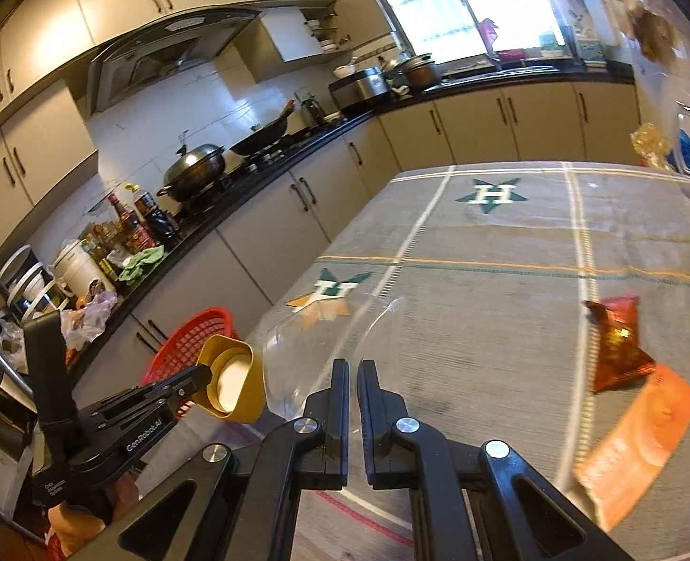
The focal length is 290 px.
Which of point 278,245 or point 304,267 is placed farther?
point 304,267

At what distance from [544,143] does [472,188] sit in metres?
1.117

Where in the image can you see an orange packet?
(642, 438)

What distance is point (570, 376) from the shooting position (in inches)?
5.75

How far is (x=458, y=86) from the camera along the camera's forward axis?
1.098 m

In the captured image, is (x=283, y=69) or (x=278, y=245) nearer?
(x=278, y=245)

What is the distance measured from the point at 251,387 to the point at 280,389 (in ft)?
0.187

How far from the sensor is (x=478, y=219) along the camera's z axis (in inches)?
12.89

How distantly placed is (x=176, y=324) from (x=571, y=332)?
94.1 cm

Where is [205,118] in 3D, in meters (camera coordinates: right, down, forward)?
(-0.752, -0.882, 1.252)

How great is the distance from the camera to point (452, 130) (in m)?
1.286

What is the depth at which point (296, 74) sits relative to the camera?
164.8 centimetres

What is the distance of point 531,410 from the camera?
0.477 ft

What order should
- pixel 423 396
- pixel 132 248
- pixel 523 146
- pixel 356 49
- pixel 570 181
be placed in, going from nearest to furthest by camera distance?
pixel 423 396, pixel 570 181, pixel 132 248, pixel 523 146, pixel 356 49

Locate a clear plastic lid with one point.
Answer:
[315,358]

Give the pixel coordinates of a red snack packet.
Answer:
(615,343)

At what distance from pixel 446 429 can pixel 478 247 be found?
0.652ft

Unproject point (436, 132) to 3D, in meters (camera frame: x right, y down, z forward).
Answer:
(0.482, -0.794, 1.347)

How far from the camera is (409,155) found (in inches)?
60.81

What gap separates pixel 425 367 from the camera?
0.692ft
